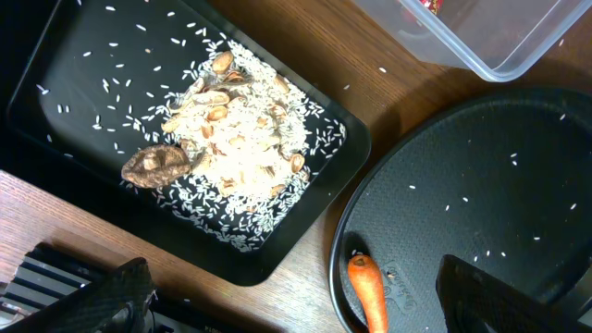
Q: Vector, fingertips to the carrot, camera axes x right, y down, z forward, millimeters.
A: 73, 79, 220
